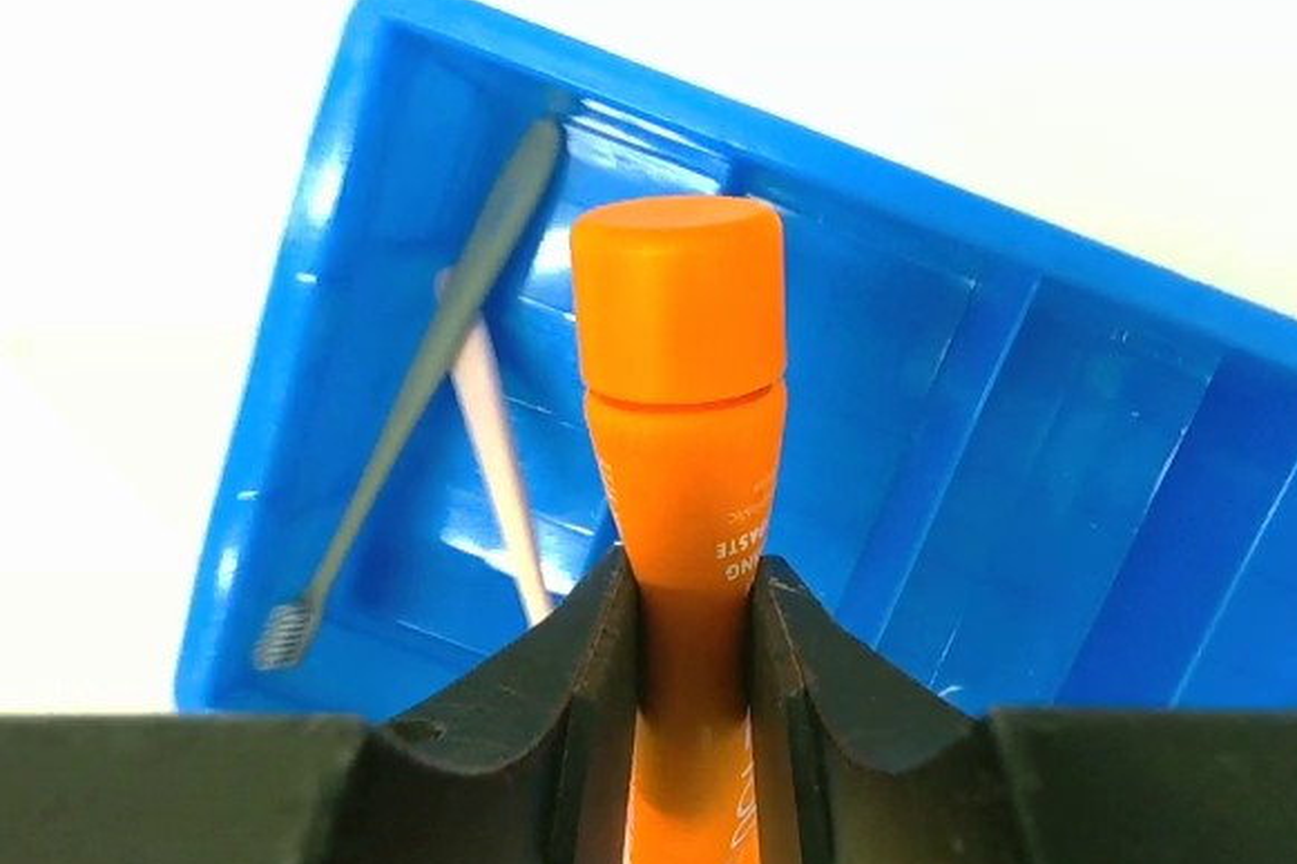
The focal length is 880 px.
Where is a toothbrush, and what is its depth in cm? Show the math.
Position in the image: (519, 190)
Edges: (269, 668), (553, 124)
Span in the image = √((553 − 269)² + (668 − 124)²) = 614 px
Physical span ≈ 17.9 cm
Distance = focal length × physical span ÷ span in the image = 880 × 17.9 ÷ 614 = 25.7 cm
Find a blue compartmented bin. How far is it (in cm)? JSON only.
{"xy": [1079, 476], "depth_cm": 28.6}
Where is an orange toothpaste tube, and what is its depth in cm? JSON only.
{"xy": [677, 275], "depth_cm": 10.4}
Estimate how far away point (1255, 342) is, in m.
0.197
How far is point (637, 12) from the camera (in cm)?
26.9
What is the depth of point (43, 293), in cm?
29.6
